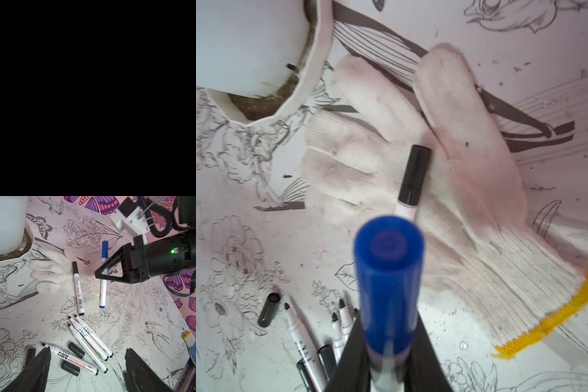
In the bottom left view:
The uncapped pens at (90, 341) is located 0.160 metres from the end effector's fingertips.
